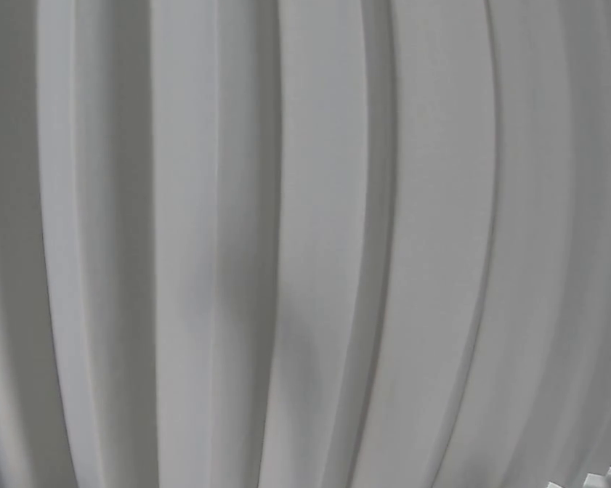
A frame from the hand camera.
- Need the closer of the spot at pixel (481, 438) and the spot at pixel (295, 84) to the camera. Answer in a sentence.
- The nearer one is the spot at pixel (295, 84).
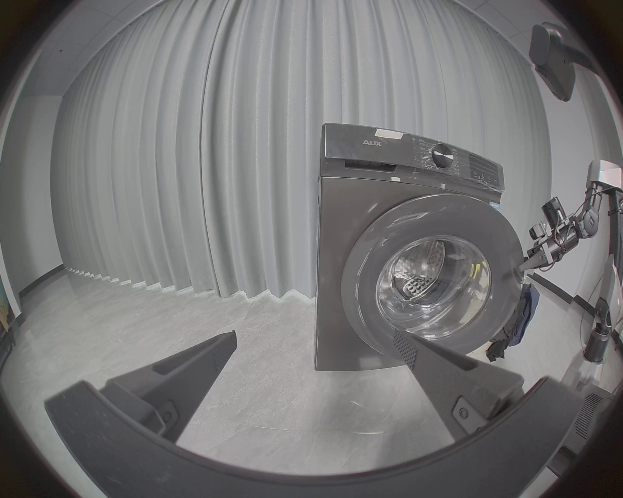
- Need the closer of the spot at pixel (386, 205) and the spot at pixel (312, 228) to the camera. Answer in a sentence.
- The nearer one is the spot at pixel (386, 205).
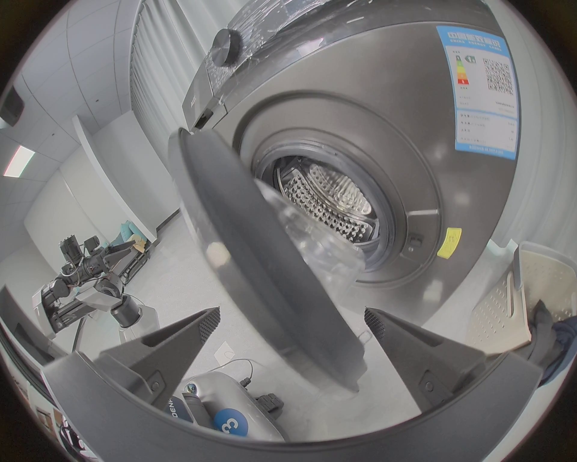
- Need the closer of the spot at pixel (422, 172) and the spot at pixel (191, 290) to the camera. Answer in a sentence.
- The nearer one is the spot at pixel (422, 172).
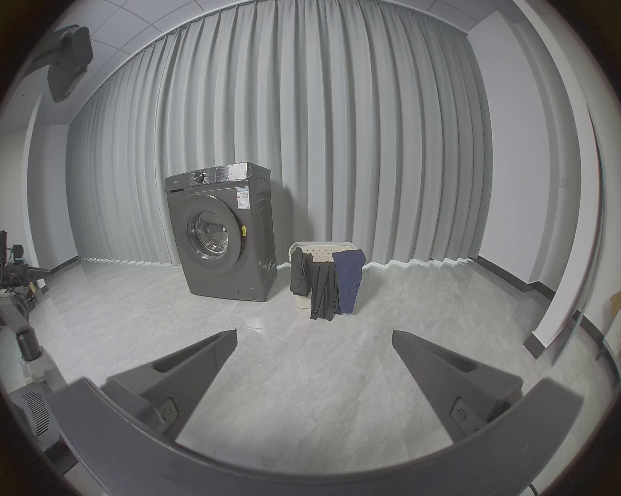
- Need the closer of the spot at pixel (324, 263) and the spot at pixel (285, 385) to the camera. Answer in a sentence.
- The nearer one is the spot at pixel (285, 385).
